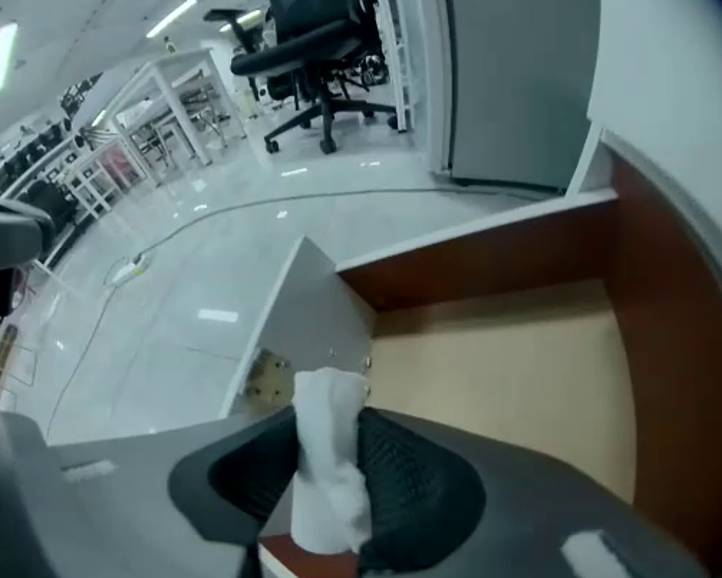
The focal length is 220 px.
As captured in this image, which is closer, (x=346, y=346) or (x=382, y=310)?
(x=346, y=346)

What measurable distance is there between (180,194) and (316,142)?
842mm

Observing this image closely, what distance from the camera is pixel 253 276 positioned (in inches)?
16.84

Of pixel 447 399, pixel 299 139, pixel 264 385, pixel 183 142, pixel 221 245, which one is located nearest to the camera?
pixel 264 385

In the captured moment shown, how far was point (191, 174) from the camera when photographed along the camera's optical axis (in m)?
1.17

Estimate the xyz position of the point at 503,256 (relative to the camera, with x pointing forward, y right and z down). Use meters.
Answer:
(0.180, 0.127, -0.030)

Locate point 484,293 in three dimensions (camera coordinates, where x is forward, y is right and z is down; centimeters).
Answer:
(22.5, 13.5, 0.4)

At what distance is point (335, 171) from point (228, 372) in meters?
0.66

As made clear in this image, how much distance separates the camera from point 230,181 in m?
0.83

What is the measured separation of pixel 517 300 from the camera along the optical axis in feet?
0.67

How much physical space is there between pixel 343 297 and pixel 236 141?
6.703 feet

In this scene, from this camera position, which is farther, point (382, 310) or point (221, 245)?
point (221, 245)

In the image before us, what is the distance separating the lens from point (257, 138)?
4.281 feet

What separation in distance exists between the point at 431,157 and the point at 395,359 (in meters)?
0.46

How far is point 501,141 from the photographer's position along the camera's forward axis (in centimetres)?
40.6

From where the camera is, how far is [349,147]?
31.48 inches

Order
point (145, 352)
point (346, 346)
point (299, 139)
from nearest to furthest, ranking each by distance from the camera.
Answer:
point (346, 346) → point (145, 352) → point (299, 139)

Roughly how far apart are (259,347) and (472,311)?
216 mm

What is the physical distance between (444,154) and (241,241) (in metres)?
0.54

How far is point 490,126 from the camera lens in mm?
386

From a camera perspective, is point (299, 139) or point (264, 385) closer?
point (264, 385)

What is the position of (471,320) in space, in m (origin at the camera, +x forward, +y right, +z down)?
(0.223, 0.119, 0.033)

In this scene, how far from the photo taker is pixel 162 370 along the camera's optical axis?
30.8 centimetres
